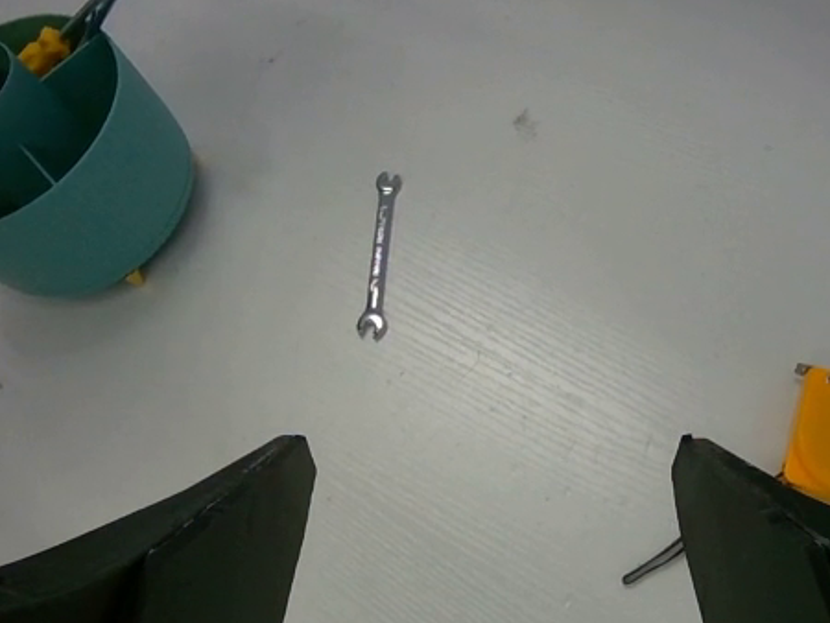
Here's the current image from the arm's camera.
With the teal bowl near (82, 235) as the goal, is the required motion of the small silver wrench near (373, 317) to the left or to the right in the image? left
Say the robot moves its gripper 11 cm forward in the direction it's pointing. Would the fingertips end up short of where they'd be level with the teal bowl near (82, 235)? yes
